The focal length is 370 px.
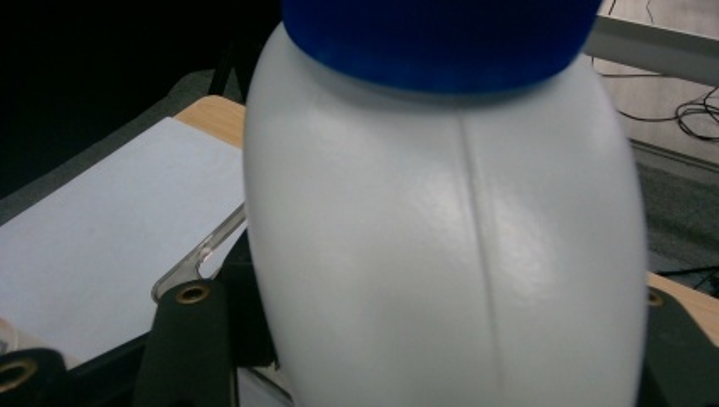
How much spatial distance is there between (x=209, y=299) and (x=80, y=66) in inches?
60.13

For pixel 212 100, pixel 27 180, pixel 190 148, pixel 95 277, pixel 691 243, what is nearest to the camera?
pixel 95 277

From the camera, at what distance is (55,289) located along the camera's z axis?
349 mm

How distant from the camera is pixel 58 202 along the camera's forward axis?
418 mm

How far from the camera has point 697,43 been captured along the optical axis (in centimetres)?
124.8

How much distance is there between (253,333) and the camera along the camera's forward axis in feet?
0.265

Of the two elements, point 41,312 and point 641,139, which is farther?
point 641,139

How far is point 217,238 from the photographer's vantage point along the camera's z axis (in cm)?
30.0

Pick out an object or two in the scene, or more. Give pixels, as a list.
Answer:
- bottle (441, 255)

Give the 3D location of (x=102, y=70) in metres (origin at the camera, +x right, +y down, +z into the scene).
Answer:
(-0.893, -0.462, 1.274)

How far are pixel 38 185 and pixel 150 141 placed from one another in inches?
48.98

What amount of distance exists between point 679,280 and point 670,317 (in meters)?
1.332

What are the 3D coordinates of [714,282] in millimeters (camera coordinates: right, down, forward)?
(1016, 227, 1048)

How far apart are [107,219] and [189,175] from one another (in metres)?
0.097

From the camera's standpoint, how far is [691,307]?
0.355 metres

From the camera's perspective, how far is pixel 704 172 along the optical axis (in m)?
1.328

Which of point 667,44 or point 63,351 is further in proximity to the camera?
point 667,44

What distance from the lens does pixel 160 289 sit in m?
0.266
